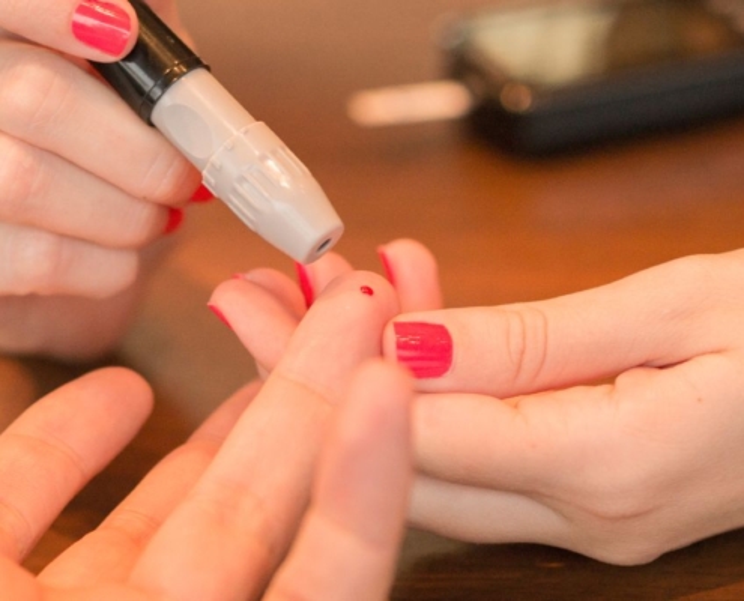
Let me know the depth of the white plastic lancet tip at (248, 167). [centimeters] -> 27.2 cm.
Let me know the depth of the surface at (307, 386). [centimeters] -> 26.1 cm.
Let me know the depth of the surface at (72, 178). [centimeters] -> 29.8 cm.
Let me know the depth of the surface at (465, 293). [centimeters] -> 35.1 cm.
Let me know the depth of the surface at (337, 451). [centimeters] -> 20.6 cm.
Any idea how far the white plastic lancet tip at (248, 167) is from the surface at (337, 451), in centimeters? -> 8.4 cm.
